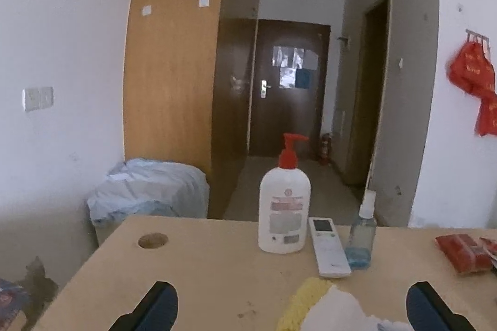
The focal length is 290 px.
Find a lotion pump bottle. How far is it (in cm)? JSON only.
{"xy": [285, 211], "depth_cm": 44.9}
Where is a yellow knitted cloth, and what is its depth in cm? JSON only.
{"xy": [301, 309], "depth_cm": 32.0}
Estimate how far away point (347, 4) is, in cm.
321.7
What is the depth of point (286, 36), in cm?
354.4
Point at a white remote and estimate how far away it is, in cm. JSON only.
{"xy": [329, 253], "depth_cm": 46.1}
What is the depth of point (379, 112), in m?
2.307
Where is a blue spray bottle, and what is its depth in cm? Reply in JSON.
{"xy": [362, 239], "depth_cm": 43.8}
